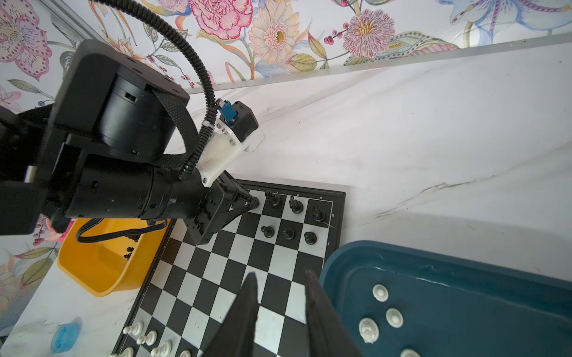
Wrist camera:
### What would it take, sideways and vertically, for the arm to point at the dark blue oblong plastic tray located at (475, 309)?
Right: 20cm, then down: 12cm.

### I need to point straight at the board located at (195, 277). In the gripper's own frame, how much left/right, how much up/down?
Left: 13cm, then down: 20cm.

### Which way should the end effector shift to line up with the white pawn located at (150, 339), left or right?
Left.

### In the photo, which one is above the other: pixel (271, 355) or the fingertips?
The fingertips.

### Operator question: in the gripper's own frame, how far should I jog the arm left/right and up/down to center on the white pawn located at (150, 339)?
Left: 19cm, then down: 25cm.

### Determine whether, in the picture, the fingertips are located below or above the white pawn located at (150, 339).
Above.

